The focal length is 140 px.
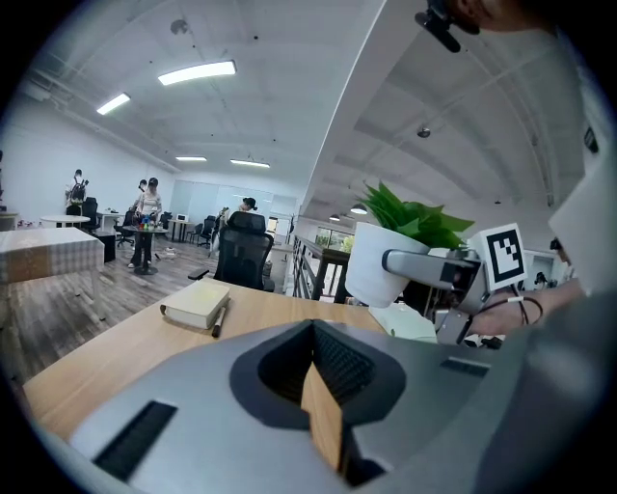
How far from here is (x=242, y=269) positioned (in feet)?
4.156

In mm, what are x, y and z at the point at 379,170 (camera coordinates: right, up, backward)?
(2137, 2352, -3770)

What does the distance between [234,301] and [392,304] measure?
0.738 meters

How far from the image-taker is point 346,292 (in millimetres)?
813

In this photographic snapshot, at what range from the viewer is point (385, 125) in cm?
219.3

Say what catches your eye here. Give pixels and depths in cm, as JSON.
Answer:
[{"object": "pot", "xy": [375, 266], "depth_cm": 15.8}]

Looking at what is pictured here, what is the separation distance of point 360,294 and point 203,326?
1.358 feet

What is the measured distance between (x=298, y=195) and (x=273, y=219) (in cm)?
130.0

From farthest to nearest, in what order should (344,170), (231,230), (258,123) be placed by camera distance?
(344,170) → (258,123) → (231,230)

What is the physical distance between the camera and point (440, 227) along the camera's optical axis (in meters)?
0.126

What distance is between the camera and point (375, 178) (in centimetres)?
419.6

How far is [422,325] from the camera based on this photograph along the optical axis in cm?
44.3

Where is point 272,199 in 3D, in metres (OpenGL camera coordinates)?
(-1.265, 1.772, -4.941)

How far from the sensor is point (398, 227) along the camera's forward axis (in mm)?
152

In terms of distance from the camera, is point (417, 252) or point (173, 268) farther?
point (173, 268)

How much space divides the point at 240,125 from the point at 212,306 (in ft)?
14.833

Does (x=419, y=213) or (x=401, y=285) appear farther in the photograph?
(x=401, y=285)

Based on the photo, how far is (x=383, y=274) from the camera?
0.154 m
